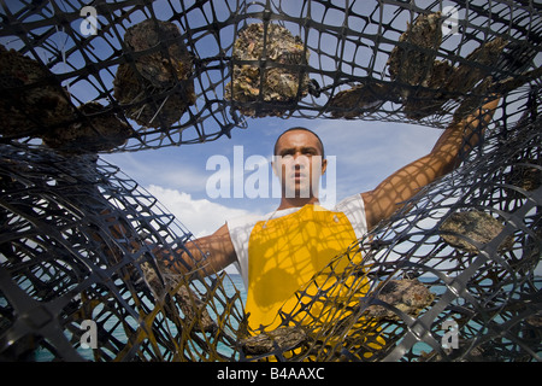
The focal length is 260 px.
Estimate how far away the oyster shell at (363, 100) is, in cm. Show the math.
Opposite edges: (329, 112), (390, 89)
Real size ≈ 13.1 cm
Size in the image = √((390 − 329)² + (112 − 89)²) = 65 px
Depth = focal length × real size / size in the image = 260 × 13.1 / 65 = 52.4 cm
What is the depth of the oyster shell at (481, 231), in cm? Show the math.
Opposite edges: (440, 237), (512, 237)
Real size ≈ 11.8 cm
Size in the image = 512 − 440 = 72 px
Depth = focal length × real size / size in the image = 260 × 11.8 / 72 = 42.6 cm
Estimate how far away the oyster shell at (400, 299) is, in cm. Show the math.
Opposite edges: (366, 311), (431, 291)
Real size ≈ 11.4 cm
Size in the image = √((431 − 366)² + (311 − 291)²) = 68 px
Depth = focal length × real size / size in the image = 260 × 11.4 / 68 = 43.6 cm
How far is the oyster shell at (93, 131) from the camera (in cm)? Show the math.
Opposite edges: (43, 137), (131, 137)
Real size ≈ 15.0 cm
Size in the image = 131 − 43 = 88 px
Depth = focal length × real size / size in the image = 260 × 15.0 / 88 = 44.3 cm
